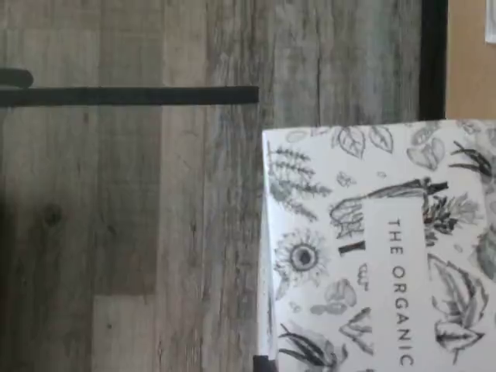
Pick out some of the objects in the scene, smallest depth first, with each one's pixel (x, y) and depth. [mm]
- black metal bar: [432, 78], 484 mm
- black metal bar: [238, 94], 495 mm

